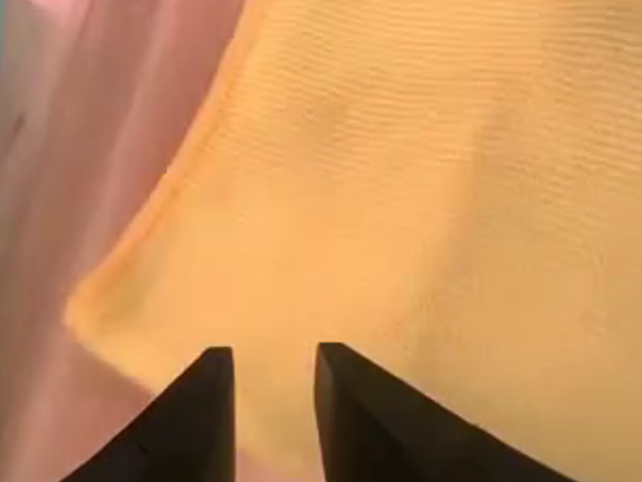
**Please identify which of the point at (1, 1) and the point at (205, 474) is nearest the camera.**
The point at (205, 474) is nearer the lens.

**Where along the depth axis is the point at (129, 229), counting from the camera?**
17.5cm from the camera.

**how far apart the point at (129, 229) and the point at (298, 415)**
6.6cm

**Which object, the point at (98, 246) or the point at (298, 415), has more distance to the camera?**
The point at (98, 246) is deeper.

